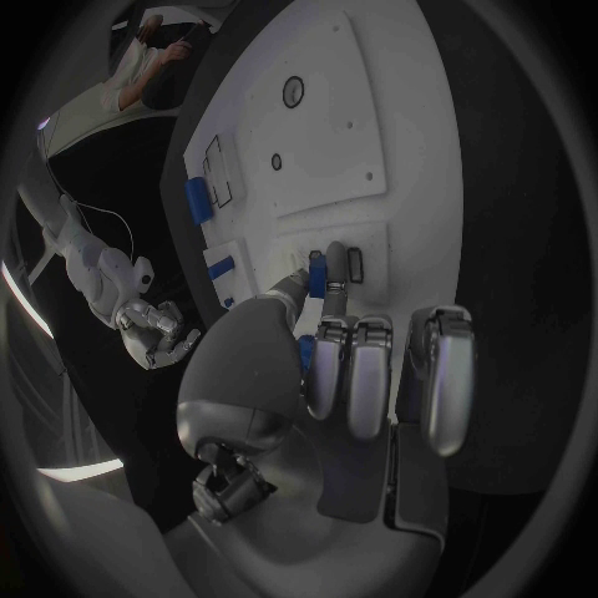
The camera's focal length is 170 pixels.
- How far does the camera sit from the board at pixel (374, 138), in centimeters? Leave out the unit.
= 7.8
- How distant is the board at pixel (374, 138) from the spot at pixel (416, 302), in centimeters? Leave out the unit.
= 9.5
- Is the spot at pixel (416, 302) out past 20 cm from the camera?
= No
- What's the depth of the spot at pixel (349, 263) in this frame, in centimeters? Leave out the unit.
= 12.6
